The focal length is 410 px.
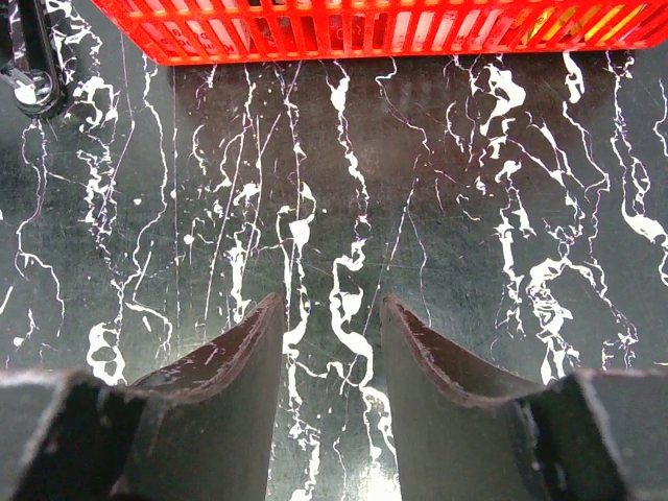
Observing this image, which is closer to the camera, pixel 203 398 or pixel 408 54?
pixel 203 398

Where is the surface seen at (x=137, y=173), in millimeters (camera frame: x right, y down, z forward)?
(-149, -60, 301)

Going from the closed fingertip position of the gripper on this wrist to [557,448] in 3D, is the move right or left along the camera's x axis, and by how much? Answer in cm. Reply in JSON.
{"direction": "right", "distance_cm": 2.2}

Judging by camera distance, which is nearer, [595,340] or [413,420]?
[413,420]

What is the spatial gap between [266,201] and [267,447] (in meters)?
0.21

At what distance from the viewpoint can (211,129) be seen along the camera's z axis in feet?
1.00

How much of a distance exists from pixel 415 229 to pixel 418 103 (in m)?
0.10

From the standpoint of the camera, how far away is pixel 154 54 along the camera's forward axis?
288mm

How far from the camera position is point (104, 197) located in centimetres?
29.8

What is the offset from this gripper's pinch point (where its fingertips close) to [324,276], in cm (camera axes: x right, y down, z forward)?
(-0.8, -0.5, 13.7)

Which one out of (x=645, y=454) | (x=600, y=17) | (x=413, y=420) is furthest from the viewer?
(x=600, y=17)

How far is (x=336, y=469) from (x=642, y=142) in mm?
320

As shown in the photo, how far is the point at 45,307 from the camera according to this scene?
0.28 m

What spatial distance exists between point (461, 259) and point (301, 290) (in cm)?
11.5

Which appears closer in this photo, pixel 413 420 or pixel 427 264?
pixel 413 420

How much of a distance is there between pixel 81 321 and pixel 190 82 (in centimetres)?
19.3

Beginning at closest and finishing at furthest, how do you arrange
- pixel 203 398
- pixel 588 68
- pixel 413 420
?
pixel 203 398
pixel 413 420
pixel 588 68

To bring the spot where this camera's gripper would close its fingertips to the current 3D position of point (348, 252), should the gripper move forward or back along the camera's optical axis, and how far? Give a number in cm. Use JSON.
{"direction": "forward", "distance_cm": 14.0}

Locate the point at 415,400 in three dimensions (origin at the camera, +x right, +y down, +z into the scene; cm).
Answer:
(1.6, 3.1, 8.6)

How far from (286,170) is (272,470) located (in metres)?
0.20

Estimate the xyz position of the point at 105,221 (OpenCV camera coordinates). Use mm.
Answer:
(-169, -24, 295)

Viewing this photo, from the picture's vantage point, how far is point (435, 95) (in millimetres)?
308

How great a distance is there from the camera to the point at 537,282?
0.930 feet

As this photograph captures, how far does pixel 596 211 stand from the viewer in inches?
11.48

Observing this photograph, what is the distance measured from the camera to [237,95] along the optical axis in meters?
0.31

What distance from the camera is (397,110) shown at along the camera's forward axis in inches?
12.08

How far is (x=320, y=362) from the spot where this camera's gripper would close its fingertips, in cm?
13.8
